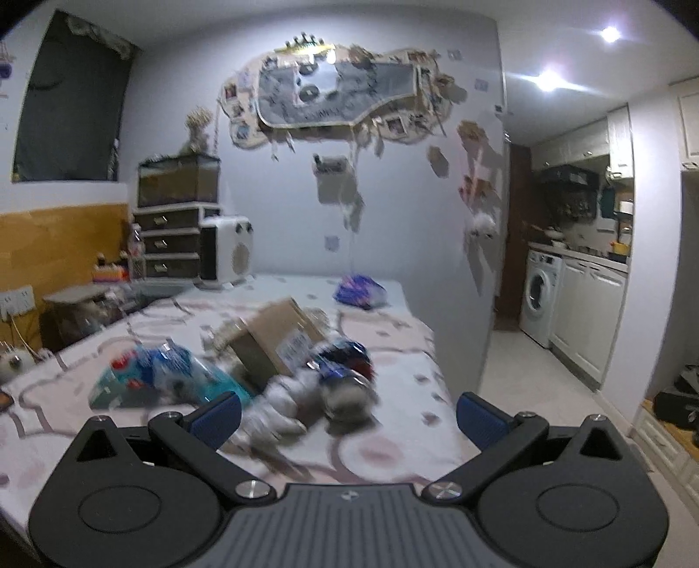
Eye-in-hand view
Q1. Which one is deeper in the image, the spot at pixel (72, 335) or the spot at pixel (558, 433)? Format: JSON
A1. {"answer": "spot at pixel (72, 335)"}

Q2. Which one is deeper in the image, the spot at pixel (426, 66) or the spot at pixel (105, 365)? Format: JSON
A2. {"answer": "spot at pixel (426, 66)"}

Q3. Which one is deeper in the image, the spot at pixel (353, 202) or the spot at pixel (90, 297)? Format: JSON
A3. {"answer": "spot at pixel (353, 202)"}

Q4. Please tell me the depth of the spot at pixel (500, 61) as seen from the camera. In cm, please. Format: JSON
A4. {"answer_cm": 92.4}

